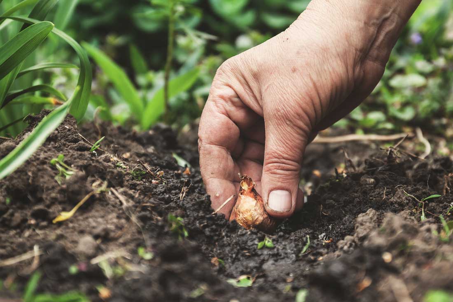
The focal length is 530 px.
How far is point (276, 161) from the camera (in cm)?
29.4
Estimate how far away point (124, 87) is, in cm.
45.1
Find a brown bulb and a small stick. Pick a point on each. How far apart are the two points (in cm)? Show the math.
Brown bulb: at (252, 208), depth ≈ 29.6 cm
Small stick: at (358, 138), depth ≈ 43.5 cm
Difference in the image plane ≈ 10.2 cm
Depth difference = 43.5 − 29.6 = 13.9 cm
Straight-line distance = √(difference in the image plane² + depth difference²) = √(10.2² + 13.9²) = 17.2 cm
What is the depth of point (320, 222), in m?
0.297
